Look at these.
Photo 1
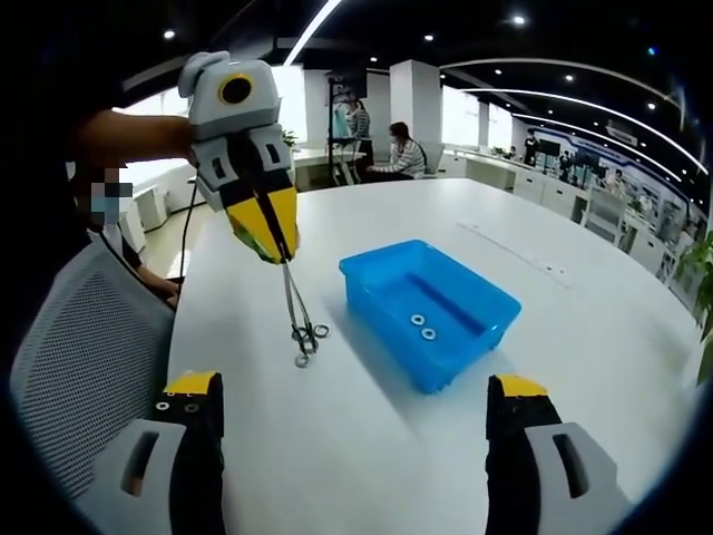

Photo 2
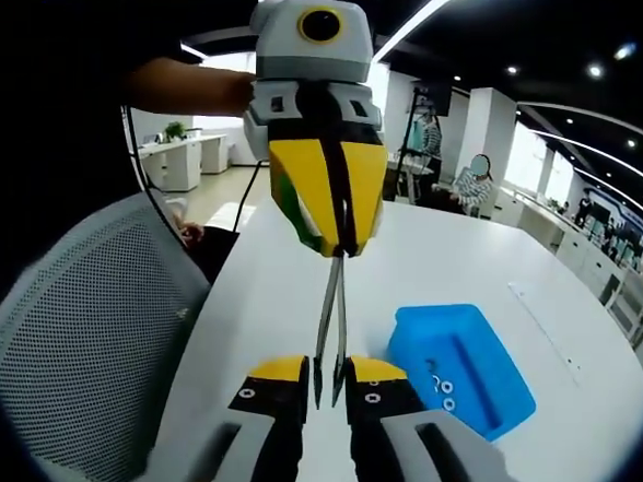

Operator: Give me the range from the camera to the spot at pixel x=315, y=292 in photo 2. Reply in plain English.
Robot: The camera sees the spot at pixel x=315, y=292 in photo 2 at a depth of 319 mm.
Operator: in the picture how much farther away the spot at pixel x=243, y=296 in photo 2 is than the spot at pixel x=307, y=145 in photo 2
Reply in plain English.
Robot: The spot at pixel x=243, y=296 in photo 2 is farther from the camera than the spot at pixel x=307, y=145 in photo 2 by 205 mm.
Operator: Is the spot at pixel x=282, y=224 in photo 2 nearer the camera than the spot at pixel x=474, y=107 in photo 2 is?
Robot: Yes.
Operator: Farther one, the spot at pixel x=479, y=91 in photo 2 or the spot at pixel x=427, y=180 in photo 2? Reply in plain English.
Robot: Between the spot at pixel x=479, y=91 in photo 2 and the spot at pixel x=427, y=180 in photo 2, the greater distance from the camera belongs to the spot at pixel x=479, y=91 in photo 2.
